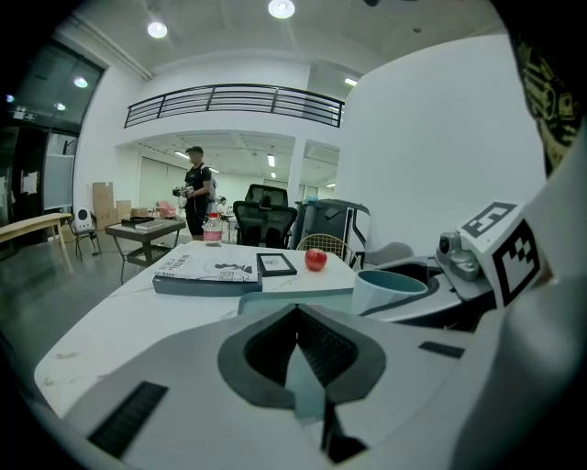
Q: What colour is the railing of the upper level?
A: The railing is black.
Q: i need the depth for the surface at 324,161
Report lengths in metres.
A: 3.66 metres or so.
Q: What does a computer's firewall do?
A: It monitors network traffic and blocks connections that its rules do not allow.
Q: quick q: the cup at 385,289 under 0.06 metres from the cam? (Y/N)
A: N
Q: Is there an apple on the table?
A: Yes, there is.
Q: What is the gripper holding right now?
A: The gripper does not appear to be holding anything.
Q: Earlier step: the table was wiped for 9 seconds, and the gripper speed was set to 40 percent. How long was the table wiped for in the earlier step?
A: 9 seconds
